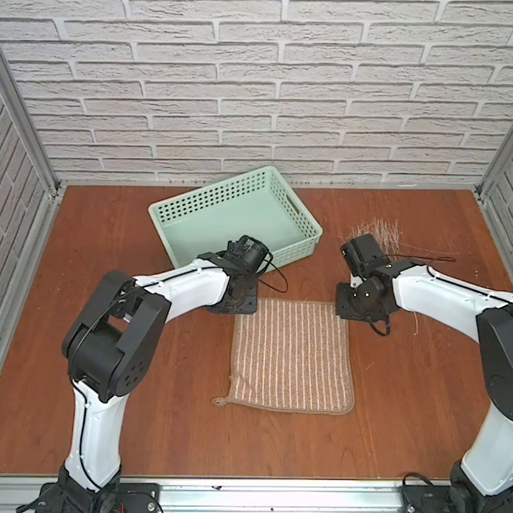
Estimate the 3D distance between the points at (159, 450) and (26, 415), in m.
0.265
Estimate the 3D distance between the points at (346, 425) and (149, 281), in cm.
50.0
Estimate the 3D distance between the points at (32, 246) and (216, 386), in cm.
61.0
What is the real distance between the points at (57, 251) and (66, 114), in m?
0.332
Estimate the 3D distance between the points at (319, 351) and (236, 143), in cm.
55.5
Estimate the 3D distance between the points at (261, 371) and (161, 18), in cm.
73.5
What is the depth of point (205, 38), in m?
0.948
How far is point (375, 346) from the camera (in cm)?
94.5
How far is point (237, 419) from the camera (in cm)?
85.6
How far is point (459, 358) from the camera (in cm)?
93.1
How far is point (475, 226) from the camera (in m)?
1.151
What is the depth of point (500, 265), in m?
1.086
